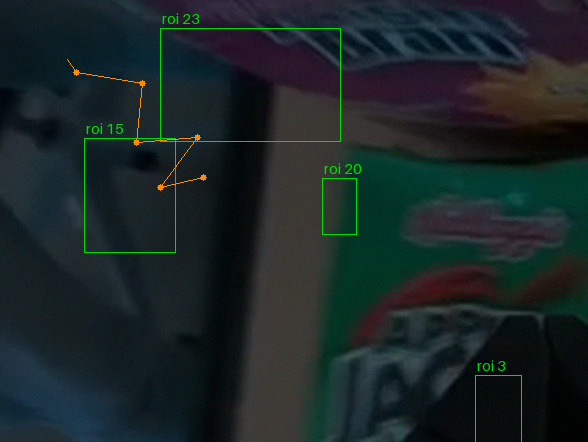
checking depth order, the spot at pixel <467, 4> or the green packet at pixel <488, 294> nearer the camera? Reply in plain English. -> Of the spot at pixel <467, 4> and the green packet at pixel <488, 294>, the one in front from the camera's view is the spot at pixel <467, 4>.
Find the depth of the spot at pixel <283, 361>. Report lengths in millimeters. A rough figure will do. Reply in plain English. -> The spot at pixel <283, 361> sits 245 mm from the camera.
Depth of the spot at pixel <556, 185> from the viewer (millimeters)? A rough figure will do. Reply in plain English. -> In this image, the depth of the spot at pixel <556, 185> is roughly 162 mm.
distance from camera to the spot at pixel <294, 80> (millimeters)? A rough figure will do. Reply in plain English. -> The spot at pixel <294, 80> appears at a camera distance of 159 mm.
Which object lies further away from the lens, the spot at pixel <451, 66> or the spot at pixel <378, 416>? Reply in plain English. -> Of the spot at pixel <451, 66> and the spot at pixel <378, 416>, the one farther from the camera is the spot at pixel <378, 416>.
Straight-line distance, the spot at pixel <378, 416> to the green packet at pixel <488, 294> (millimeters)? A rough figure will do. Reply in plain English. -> The Euclidean distance from the spot at pixel <378, 416> to the green packet at pixel <488, 294> measures 33 mm.
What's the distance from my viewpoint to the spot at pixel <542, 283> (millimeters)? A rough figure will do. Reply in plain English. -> The picture puts the spot at pixel <542, 283> at a depth of 159 mm.
